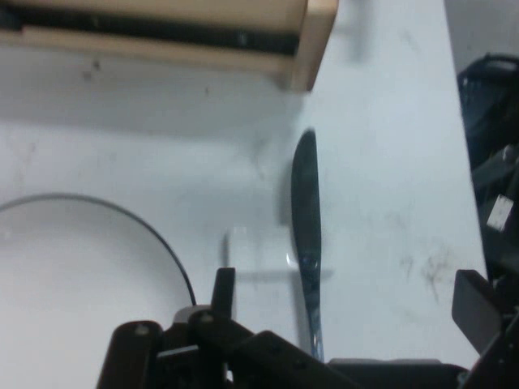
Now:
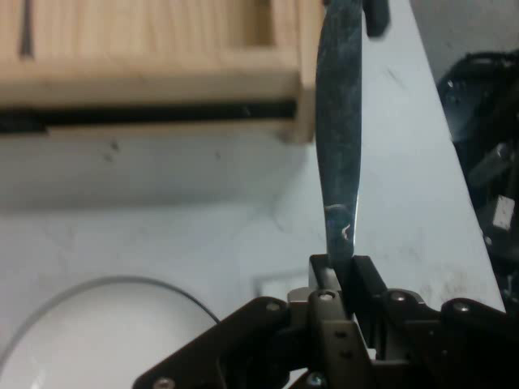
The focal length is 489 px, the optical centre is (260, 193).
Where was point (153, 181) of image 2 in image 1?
[132, 108]
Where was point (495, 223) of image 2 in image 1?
[489, 222]
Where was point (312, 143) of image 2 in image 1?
[311, 93]
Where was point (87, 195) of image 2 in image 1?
[58, 112]
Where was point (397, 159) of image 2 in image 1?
[398, 122]
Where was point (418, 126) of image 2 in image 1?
[425, 91]
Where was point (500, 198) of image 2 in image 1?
[500, 197]
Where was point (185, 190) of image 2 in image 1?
[165, 122]
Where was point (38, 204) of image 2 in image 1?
[5, 114]
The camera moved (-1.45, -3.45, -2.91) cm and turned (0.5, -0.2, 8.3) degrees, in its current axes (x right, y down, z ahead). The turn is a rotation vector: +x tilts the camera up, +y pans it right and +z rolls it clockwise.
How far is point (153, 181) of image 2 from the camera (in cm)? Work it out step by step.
Same point in image 1: (132, 108)
Lens distortion: small
Corrected for the turn = (132, 108) rotated by (-0.5, 0.2, -8.3) degrees = (123, 132)
Disparity in y = 132 − 181 = -49 px
Pixels from centre = 132 − 193 = -61 px
Depth = (focal length × move down − pixels from centre × move ahead) / disparity = (489 × (-3.45) − (-61) × (-2.91)) / (-49) = (-1687.05 − 177.51) / (-49) = -1864.56 / (-49) = 38.1 cm
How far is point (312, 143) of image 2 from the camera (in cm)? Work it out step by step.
Same point in image 1: (311, 93)
Lens distortion: small
Corrected for the turn = (311, 93) rotated by (-0.5, 0.2, -8.3) degrees = (298, 91)
Disparity in y = 91 − 143 = -52 px
Pixels from centre = 91 − 193 = -102 px
Depth = (focal length × move down − pixels from centre × move ahead) / disparity = (489 × (-3.45) − (-102) × (-2.91)) / (-52) = (-1687.05 − 296.82) / (-52) = -1983.87 / (-52) = 38.2 cm
